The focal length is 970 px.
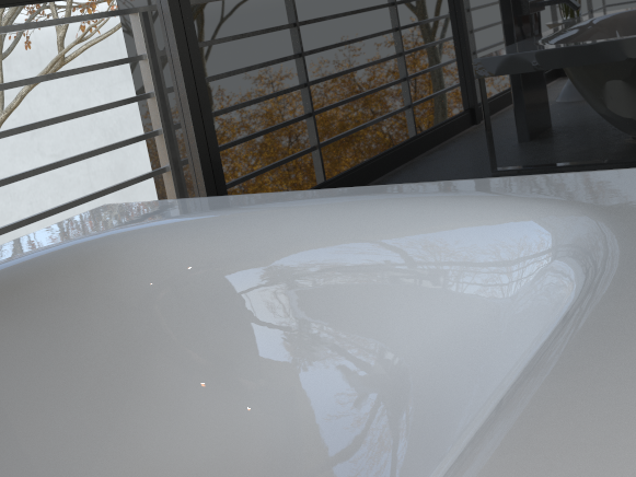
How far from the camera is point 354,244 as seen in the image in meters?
1.62

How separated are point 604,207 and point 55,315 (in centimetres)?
92

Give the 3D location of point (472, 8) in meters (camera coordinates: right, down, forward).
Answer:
(0.45, -0.67, 2.79)

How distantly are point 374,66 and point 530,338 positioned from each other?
5.98ft

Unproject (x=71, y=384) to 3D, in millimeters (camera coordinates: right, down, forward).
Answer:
(-416, 246, 1637)

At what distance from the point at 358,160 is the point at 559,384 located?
2337 mm

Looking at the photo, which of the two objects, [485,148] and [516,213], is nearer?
[516,213]

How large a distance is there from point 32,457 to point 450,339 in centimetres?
69

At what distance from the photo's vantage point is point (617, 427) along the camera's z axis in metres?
0.72

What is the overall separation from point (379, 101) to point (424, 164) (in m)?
0.24

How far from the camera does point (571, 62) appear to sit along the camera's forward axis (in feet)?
8.88

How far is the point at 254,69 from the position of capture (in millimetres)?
3206

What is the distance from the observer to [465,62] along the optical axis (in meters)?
2.85

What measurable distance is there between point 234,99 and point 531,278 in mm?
2084

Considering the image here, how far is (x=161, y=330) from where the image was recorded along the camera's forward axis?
67.6 inches

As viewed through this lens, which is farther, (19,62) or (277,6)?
(19,62)

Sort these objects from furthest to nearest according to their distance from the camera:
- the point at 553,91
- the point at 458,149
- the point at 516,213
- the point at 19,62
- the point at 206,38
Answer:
the point at 19,62
the point at 206,38
the point at 458,149
the point at 553,91
the point at 516,213

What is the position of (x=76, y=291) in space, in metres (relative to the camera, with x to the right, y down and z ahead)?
(-0.42, 0.09, 1.69)

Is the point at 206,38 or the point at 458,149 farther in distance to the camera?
the point at 206,38

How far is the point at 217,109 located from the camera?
10.9 feet

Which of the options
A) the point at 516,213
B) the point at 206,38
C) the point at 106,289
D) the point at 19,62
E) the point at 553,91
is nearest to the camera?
the point at 516,213

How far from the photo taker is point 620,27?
2.62 meters

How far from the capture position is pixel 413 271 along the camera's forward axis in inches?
61.0
